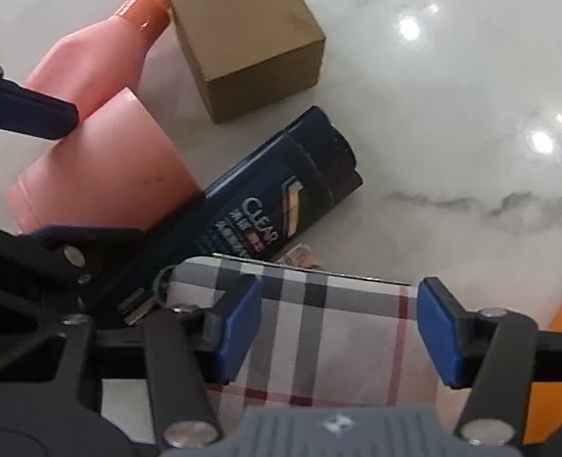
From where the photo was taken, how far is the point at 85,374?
0.252 ft

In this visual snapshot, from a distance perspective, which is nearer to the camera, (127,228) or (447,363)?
(447,363)

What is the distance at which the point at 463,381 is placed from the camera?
9.5 centimetres

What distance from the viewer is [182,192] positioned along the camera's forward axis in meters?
0.205

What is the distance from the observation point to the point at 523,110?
0.848 ft

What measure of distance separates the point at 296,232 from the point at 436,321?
113 mm

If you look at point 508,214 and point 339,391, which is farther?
point 508,214

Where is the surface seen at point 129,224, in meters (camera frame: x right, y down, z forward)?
(-0.061, -0.001, 0.199)

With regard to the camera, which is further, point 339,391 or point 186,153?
point 186,153

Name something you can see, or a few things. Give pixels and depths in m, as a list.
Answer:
- plaid tin (329,322): 0.182 m

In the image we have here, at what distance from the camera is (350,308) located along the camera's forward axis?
7.23 inches

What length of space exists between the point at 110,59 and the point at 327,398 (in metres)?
0.171

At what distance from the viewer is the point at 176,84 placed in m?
0.259

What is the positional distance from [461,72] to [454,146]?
0.048 metres

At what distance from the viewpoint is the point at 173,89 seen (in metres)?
0.258

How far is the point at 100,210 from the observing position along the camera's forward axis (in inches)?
7.58

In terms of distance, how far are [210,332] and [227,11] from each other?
0.167m

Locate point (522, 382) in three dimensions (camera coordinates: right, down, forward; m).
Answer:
(0.036, 0.025, 0.069)
